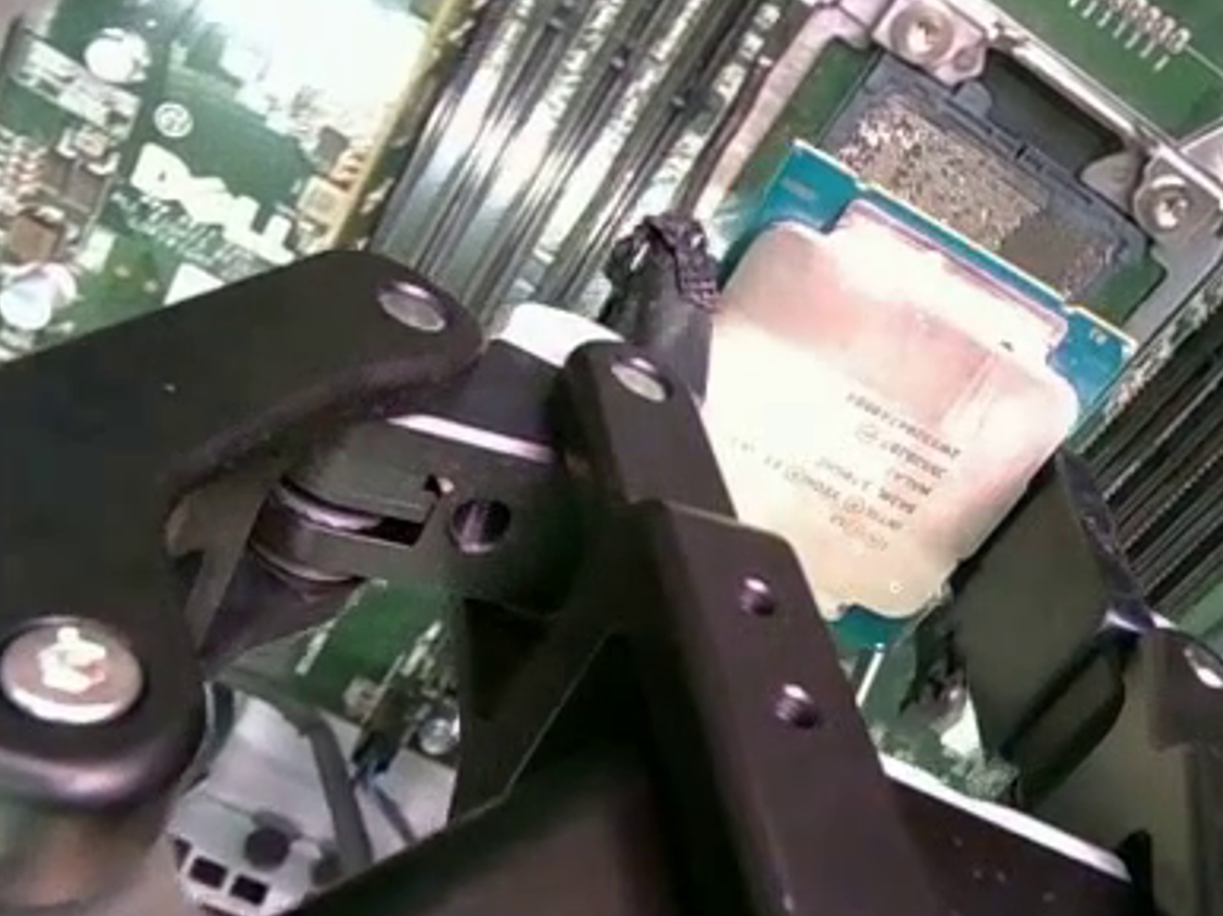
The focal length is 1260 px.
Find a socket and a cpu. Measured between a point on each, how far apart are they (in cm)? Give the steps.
Socket: pixel (1018, 160), depth: about 19.0 cm
Cpu: pixel (907, 394), depth: about 14.6 cm
Difference across the image: about 4.5 cm
Depth difference = 19.0 - 14.6 = 4.4 cm
Total distance = sqrt(difference across the image^2 + depth difference^2) = sqrt(4.5^2 + 4.4^2) = 6.3 cm
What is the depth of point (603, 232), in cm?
20.0
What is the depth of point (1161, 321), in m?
0.206
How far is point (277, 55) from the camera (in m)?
0.188
